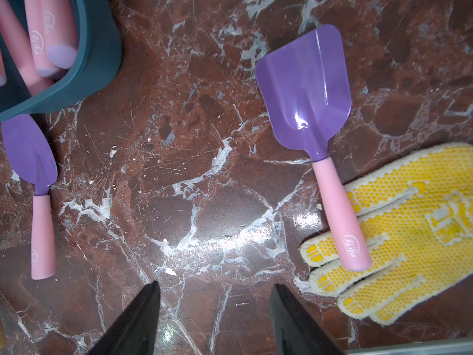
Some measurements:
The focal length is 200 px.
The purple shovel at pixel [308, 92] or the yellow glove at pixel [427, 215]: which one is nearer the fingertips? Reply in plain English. It's the purple shovel that's closer.
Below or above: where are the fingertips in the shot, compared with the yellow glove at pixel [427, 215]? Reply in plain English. The fingertips appear below the yellow glove at pixel [427, 215] in the shot.
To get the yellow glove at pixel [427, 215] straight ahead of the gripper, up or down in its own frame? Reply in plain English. You'd move down.
